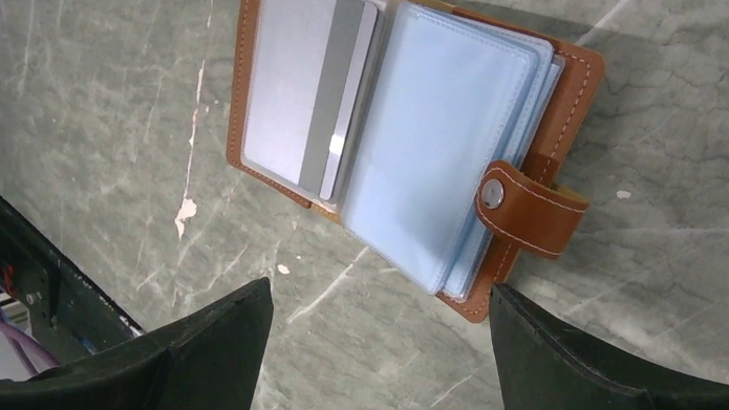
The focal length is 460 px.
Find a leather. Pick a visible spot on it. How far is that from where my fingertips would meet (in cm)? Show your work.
Where the fingertips would meet: pixel (377, 291), depth ≈ 14.9 cm
Leather: pixel (539, 231), depth ≈ 14.4 cm
Forward = object depth - fingertip depth = 14.4 - 14.9 = -0.5 cm
Right of the fingertips ≈ 5.1 cm
Down from the fingertips ≈ -1.9 cm
Total distance = √(forward² + right² + down²) = √((-0.5)² + 5.1² + (-1.9)²) = 5.5 cm
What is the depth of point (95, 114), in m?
0.306
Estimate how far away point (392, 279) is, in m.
0.215
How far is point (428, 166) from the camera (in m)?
0.173
